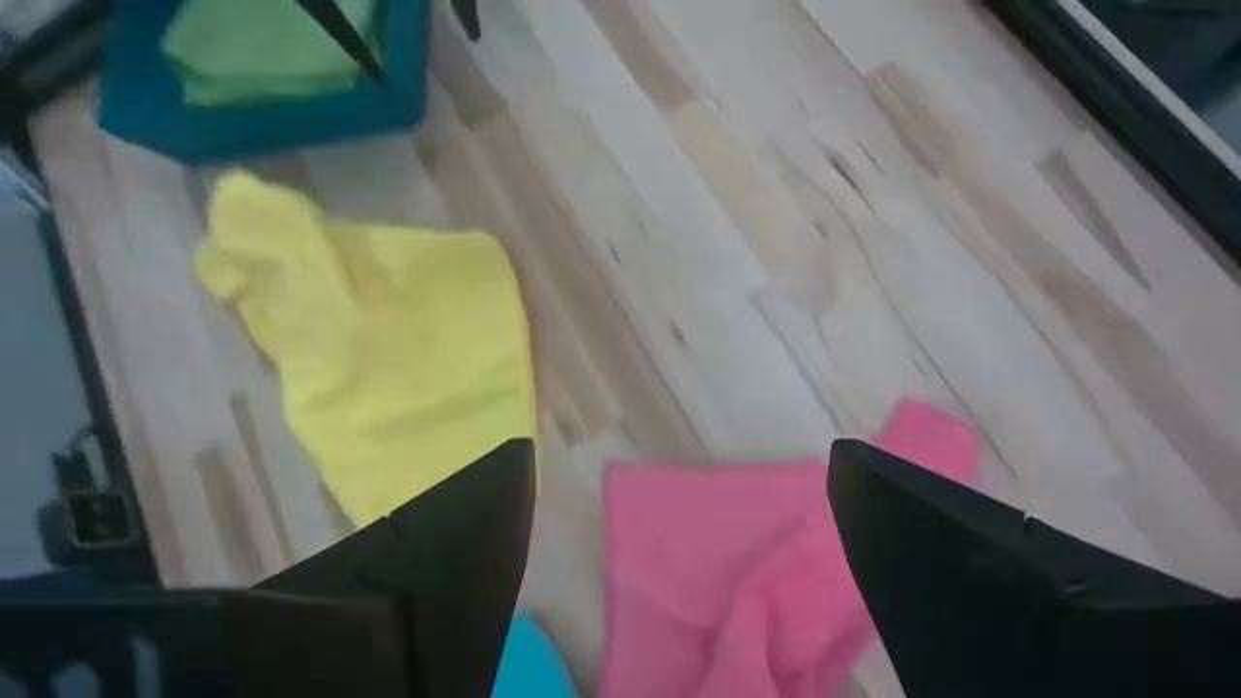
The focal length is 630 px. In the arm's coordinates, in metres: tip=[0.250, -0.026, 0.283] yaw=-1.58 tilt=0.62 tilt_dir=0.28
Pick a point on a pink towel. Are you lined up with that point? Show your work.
Pink towel: at (739, 621)
Where the gripper would land if lowered straight down: (735, 490)
Gap right in the picture: about 0.001 m
Gap up in the picture: about -0.073 m
Picture right, in the arm's axes = (cos(yaw), sin(yaw)) = (cos(-1.58), sin(-1.58)) = (-0.009, -1.000)
Picture up, in the arm's axes = (-sin(yaw), cos(yaw)) = (1.000, -0.009)
Move = gap right * picture right + gap up * picture up = 0.001 * (-0.009, -1.000) + (-0.073) * (1.000, -0.009) = (-0.073, 0.000) m
Target = tip + move = (0.250, -0.026) + (-0.073, 0.000) = (0.177, -0.026) m
Length of the move = sqrt((-0.073)^2 + 0.000^2) = 0.073 m
Lined up (within 0.02 m)? 0.073 >= 0.02, so no
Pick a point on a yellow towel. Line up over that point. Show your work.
Yellow towel: at (381, 311)
Where the gripper would land if lowered straight down: (735, 490)
Gap right in the picture: about -0.246 m
Gap up in the picture: about 0.125 m
Picture right, in the arm's axes = (cos(yaw), sin(yaw)) = (cos(-1.58), sin(-1.58)) = (-0.009, -1.000)
Picture up, in the arm's axes = (-sin(yaw), cos(yaw)) = (1.000, -0.009)
Move = gap right * picture right + gap up * picture up = -0.246 * (-0.009, -1.000) + 0.125 * (1.000, -0.009) = (0.127, 0.245) m
Target = tip + move = (0.250, -0.026) + (0.127, 0.245) = (0.377, 0.219) m
Length of the move = sqrt(0.127^2 + 0.245^2) = 0.276 m
Lined up before the move (within 0.02 m)? 0.276 >= 0.02, so no
